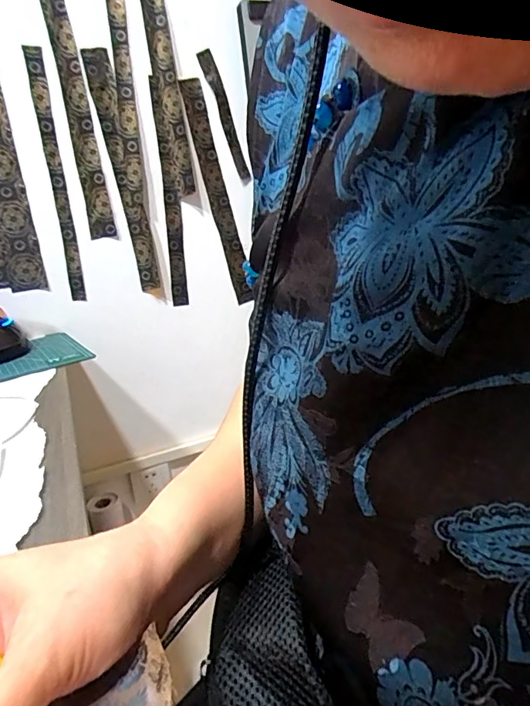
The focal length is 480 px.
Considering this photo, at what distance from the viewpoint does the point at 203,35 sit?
3.066ft

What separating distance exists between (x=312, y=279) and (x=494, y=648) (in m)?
0.13

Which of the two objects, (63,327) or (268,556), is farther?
(63,327)

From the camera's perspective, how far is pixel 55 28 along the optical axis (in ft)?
2.76

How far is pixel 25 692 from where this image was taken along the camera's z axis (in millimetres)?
173

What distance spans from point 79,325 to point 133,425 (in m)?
0.24

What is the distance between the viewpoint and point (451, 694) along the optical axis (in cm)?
14.3

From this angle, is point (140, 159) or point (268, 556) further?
point (140, 159)

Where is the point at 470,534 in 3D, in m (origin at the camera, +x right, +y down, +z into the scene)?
(0.058, 0.052, 0.139)

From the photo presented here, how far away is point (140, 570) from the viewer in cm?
21.0

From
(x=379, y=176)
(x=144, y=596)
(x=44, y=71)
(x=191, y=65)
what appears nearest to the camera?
(x=379, y=176)

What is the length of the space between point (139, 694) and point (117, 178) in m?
0.91

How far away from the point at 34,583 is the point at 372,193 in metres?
0.20

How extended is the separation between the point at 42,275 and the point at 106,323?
6.04 inches

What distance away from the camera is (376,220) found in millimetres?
146

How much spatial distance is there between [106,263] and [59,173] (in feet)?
0.60

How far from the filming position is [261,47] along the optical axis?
0.793ft

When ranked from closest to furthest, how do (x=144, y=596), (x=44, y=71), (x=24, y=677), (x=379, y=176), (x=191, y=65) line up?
(x=379, y=176) → (x=24, y=677) → (x=144, y=596) → (x=44, y=71) → (x=191, y=65)

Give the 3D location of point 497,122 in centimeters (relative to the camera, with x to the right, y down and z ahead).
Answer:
(5.6, -5.6, 11.7)

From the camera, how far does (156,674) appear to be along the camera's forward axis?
19.3 cm

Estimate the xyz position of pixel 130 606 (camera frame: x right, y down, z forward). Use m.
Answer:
(-0.056, 0.106, 0.201)

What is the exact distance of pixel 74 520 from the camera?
353 mm

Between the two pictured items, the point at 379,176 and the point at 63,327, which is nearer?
the point at 379,176
